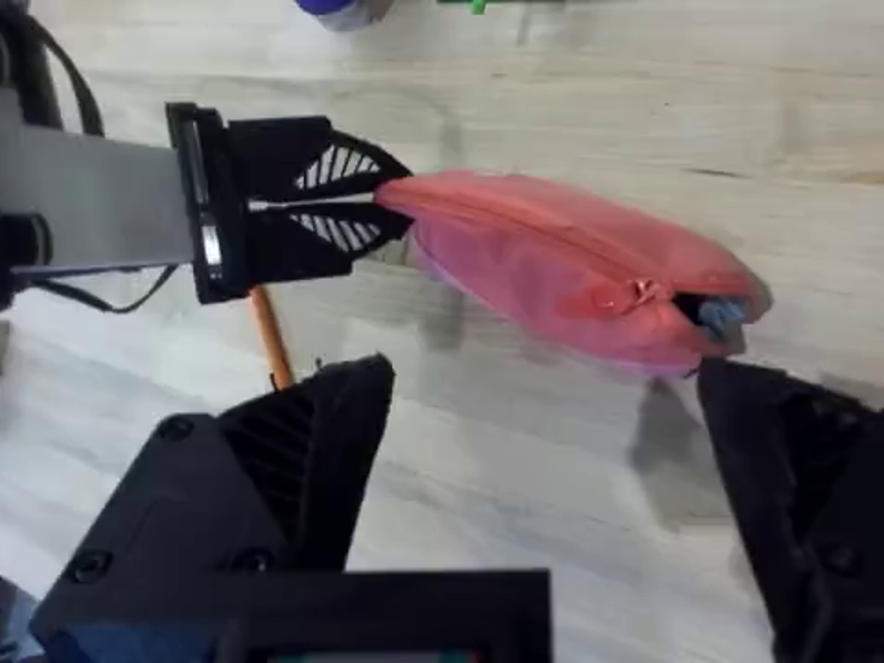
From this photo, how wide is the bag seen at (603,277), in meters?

0.084 m.

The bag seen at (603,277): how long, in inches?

8.7 in.

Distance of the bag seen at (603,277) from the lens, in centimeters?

33.3 cm.

